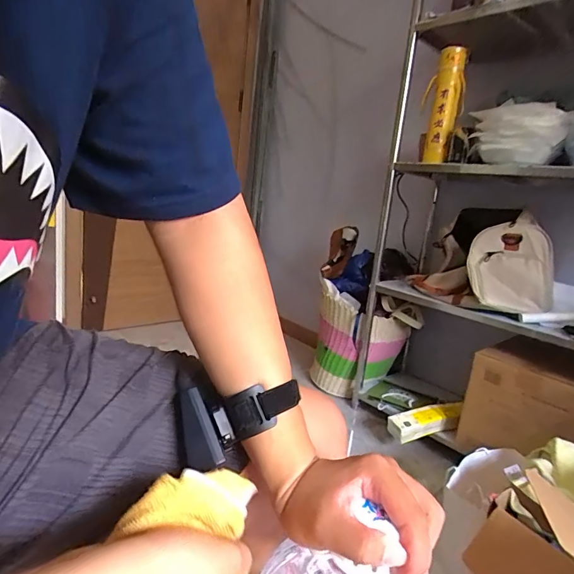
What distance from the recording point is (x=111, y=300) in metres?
1.81

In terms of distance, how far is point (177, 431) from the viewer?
13.90 inches

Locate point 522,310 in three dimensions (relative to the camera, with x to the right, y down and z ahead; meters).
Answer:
(0.626, 0.061, 1.085)

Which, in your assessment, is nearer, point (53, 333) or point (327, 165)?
point (53, 333)

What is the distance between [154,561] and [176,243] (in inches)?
8.50

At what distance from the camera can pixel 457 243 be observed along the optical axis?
1.29 meters

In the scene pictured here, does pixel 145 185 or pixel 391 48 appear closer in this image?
pixel 145 185

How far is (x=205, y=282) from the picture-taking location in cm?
32.7

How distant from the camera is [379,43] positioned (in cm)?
130.1

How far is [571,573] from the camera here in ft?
1.80

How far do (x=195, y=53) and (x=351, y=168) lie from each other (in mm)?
1294

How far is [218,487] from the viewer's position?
0.27 metres

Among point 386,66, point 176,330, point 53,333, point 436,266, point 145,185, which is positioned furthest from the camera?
point 176,330

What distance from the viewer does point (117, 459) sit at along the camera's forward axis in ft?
1.07

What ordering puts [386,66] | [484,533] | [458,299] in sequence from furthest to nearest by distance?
1. [386,66]
2. [458,299]
3. [484,533]

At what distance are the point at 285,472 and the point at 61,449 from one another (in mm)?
172

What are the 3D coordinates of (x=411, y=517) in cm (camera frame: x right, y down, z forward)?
(8.2, 15.3, 27.0)

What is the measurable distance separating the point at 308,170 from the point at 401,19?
0.74m

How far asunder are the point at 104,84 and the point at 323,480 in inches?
12.33

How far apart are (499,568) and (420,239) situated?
1141 millimetres

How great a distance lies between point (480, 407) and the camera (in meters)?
1.13

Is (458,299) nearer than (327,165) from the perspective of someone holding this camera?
Yes

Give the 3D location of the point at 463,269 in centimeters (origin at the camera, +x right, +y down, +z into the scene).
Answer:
(50.6, -5.0, 117.1)
